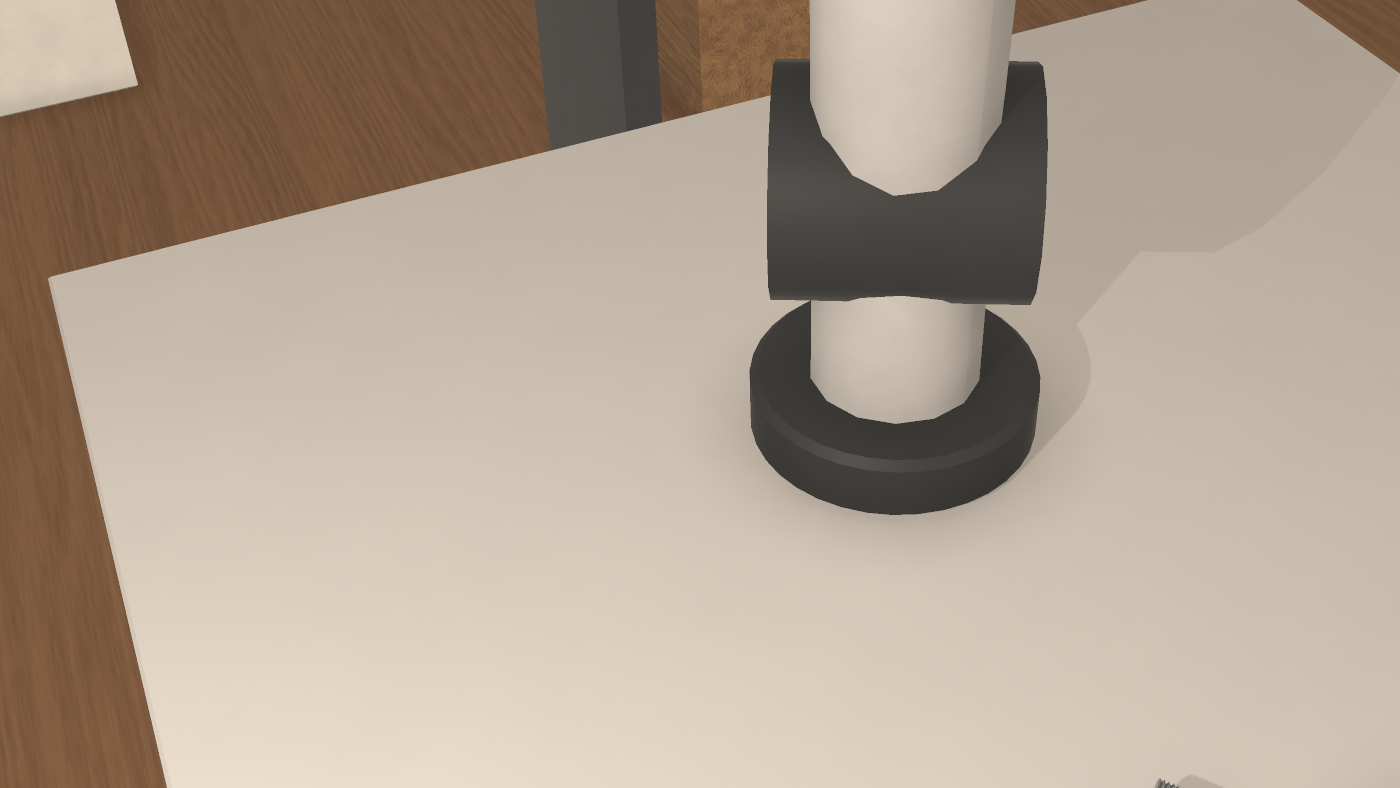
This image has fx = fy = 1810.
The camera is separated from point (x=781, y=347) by 887 mm.
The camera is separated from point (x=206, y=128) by 2627 mm.
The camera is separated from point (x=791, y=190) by 755 mm.
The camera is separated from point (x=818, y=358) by 850 mm.
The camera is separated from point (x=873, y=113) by 720 mm.
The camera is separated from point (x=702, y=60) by 2486 mm.
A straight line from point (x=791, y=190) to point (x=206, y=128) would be 2041 mm long.
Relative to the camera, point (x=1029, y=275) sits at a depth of 768 mm.
